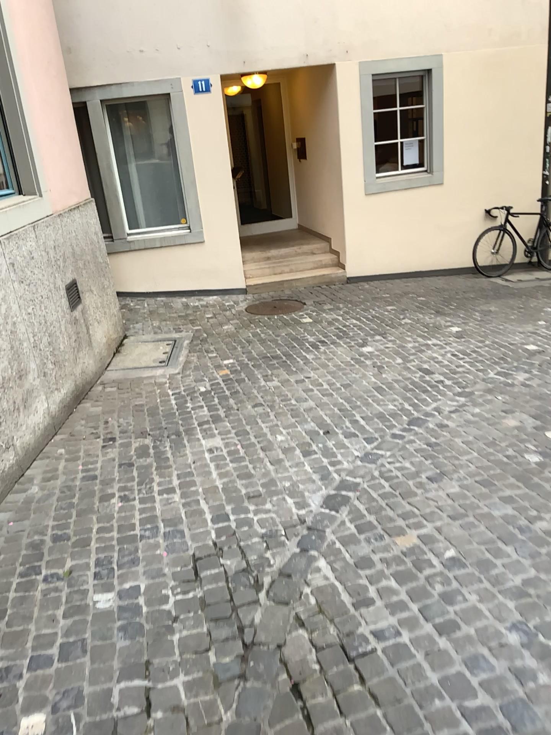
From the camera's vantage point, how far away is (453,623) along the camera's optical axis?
2096 millimetres

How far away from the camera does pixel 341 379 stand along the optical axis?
4.65 m

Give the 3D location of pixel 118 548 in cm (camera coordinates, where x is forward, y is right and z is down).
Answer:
(274, -70, 85)

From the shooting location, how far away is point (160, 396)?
4.55m

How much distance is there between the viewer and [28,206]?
4480mm

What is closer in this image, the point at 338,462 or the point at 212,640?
the point at 212,640

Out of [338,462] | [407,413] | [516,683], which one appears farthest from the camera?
[407,413]

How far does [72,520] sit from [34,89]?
357cm

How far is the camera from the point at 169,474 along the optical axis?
133 inches

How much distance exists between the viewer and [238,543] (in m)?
2.72

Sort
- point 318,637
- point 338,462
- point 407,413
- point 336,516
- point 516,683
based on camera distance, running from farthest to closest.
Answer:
point 407,413 > point 338,462 > point 336,516 > point 318,637 > point 516,683

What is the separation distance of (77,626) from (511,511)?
6.18ft

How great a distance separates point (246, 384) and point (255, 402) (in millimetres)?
342

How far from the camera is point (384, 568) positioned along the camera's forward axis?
2.44 metres

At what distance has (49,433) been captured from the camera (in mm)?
3979

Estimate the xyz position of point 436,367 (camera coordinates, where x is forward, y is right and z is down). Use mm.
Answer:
(4836, 1282, 64)

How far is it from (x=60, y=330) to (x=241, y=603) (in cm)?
288

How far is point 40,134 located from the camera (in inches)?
192

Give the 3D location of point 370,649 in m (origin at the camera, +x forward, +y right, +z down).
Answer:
(2.03, 0.32, 0.96)

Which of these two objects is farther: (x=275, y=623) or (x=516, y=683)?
(x=275, y=623)

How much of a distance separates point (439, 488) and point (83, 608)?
1.72 meters

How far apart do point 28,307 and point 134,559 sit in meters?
2.05

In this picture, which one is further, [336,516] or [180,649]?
[336,516]
